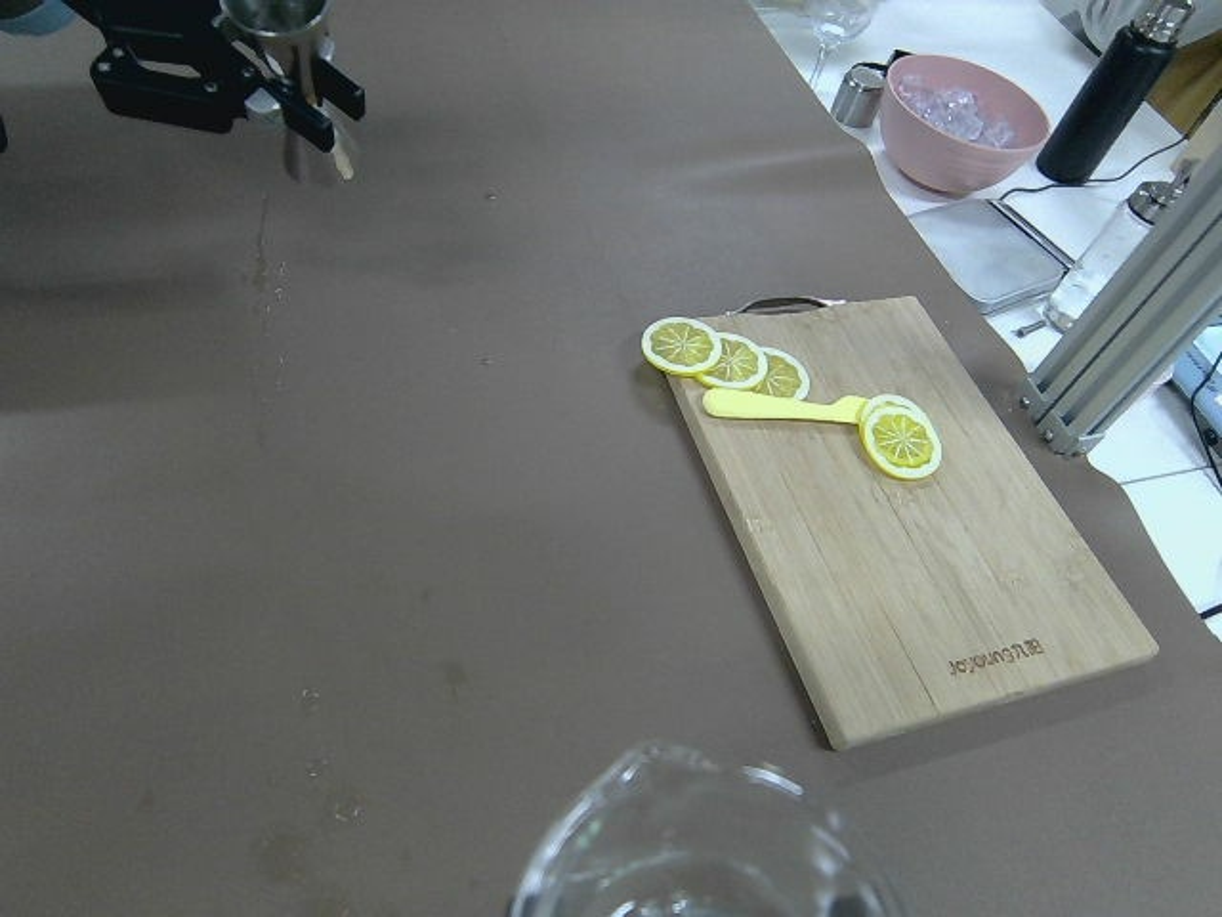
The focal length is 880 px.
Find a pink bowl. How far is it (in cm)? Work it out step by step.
Location: (940, 161)
Edge pixels: (880, 111), (1041, 143)
Apparent size = √((1041 − 880)² + (143 − 111)²) = 164 px
Physical size ≈ 18.5 cm
Depth = focal length × physical size / apparent size = 880 × 18.5 / 164 = 99.3 cm
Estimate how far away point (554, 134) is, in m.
0.82
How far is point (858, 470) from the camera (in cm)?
61.0
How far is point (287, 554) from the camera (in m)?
0.51
